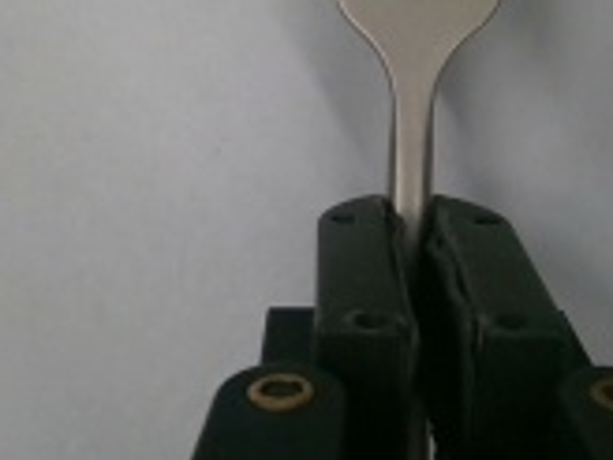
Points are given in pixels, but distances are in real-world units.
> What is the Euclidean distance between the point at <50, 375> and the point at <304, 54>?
6.1 centimeters
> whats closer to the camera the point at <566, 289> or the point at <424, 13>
The point at <424, 13>
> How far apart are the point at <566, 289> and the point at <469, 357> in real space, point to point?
4.8 centimeters
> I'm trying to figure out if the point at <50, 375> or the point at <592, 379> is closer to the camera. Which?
The point at <592, 379>
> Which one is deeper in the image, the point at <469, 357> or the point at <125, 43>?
The point at <125, 43>
